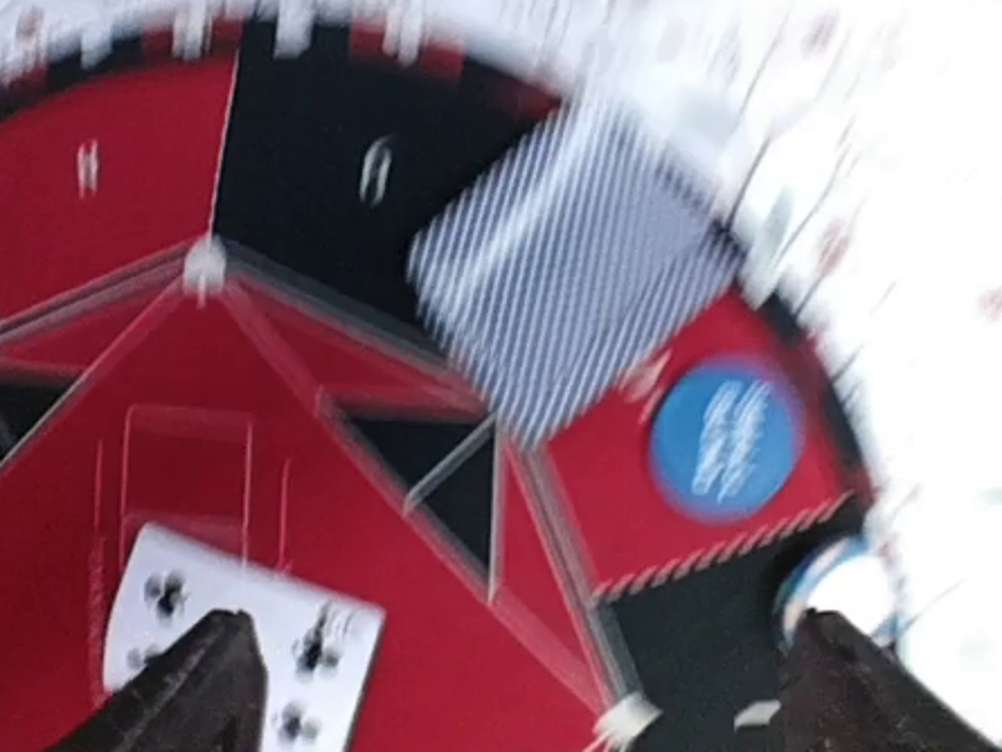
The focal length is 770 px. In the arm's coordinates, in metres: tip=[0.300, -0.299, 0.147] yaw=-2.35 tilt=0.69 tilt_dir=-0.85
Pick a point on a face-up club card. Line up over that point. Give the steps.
Face-up club card: at (318, 636)
Going straight down, the gripper lands at: (501, 542)
Offset right in the image ≈ -0.057 m
Offset up in the image ≈ -0.031 m
Image right, in the arm's axes = (cos(yaw), sin(yaw)) = (cos(-2.35), sin(-2.35)) = (-0.703, -0.711)
Image up, in the arm's axes = (-sin(yaw), cos(yaw)) = (0.711, -0.703)
Move = offset right * image right + offset up * image up = -0.057 * (-0.703, -0.711) + (-0.031) * (0.711, -0.703) = (0.018, 0.062) m
Goal = tip + move = (0.300, -0.299) + (0.018, 0.062) = (0.318, -0.237) m
Distance to move = sqrt(0.018^2 + 0.062^2) = 0.065 m
Lined up before moving (within 0.02 m)? 0.065 >= 0.02, so no
